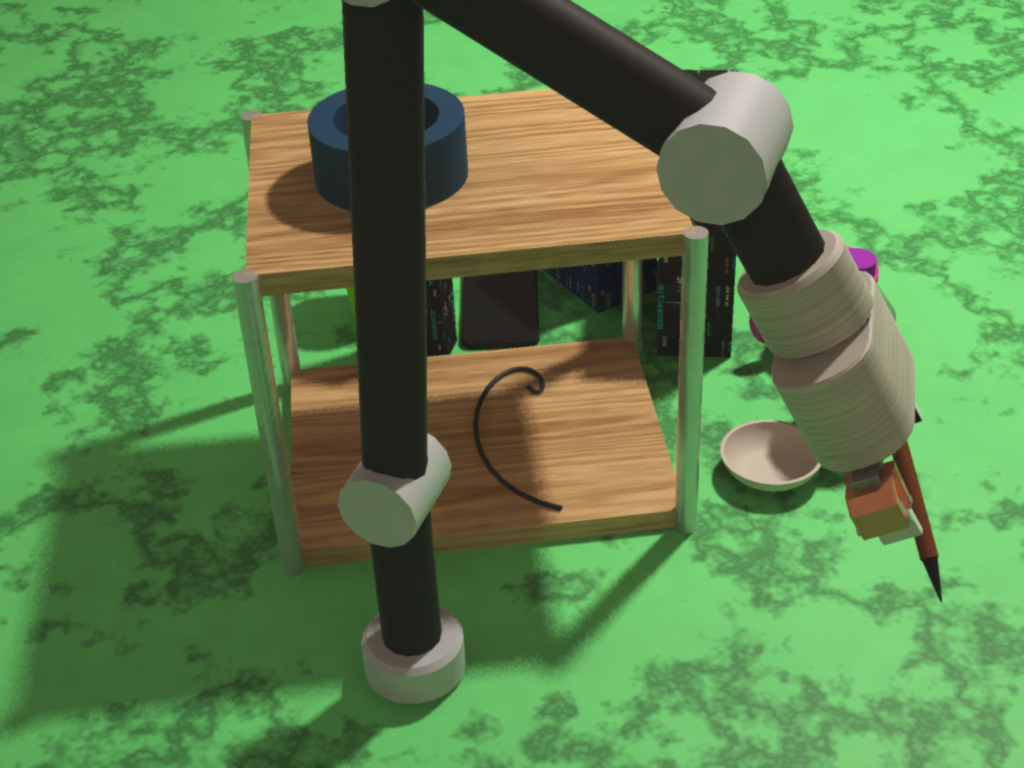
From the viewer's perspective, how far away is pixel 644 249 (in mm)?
1058

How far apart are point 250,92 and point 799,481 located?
93.5 centimetres

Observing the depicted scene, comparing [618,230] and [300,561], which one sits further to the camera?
[300,561]

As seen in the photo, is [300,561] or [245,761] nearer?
[245,761]

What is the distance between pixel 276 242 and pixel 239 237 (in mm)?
538

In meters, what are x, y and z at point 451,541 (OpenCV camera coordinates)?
(-0.046, 0.120, 1.194)

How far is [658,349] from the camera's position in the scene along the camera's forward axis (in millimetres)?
1390

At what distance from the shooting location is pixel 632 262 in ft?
4.378

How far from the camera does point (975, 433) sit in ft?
4.230

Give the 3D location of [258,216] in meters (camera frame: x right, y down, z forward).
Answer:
(-0.178, -0.117, 1.096)

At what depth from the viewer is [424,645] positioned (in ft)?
3.491

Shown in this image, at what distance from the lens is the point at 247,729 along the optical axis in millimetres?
1066

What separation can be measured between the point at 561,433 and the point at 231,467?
274 mm

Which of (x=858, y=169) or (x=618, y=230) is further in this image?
(x=858, y=169)

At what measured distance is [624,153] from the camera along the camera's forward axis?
1148 mm

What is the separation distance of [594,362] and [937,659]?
41.0cm

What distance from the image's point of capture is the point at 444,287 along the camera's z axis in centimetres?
136.4

